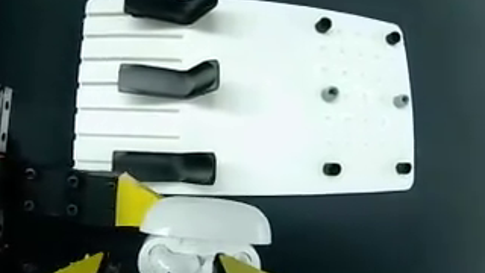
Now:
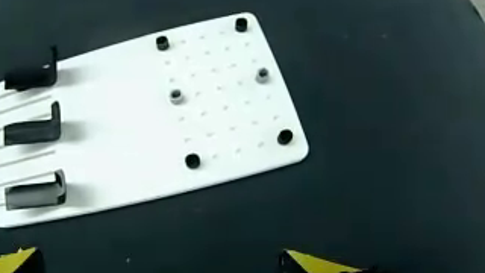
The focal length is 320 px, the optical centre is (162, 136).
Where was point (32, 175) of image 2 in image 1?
[143, 133]
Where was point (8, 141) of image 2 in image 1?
[123, 85]
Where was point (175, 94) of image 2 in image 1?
[331, 91]
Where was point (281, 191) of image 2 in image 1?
[382, 214]
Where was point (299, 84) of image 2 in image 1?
[419, 116]
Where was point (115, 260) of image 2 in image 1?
hidden
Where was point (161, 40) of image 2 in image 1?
[324, 21]
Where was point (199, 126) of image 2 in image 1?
[341, 132]
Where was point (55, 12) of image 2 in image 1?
out of view
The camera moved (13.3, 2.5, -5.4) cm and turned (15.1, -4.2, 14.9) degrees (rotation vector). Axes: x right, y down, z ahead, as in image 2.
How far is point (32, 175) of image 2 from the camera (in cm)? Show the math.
Match in image 1: (143, 133)
Lens distortion: too large to triangulate
Estimated depth: about 28.2 cm
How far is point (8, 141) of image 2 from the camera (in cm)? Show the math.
Match in image 1: (123, 85)
Lens distortion: too large to triangulate
Estimated depth: about 27.1 cm
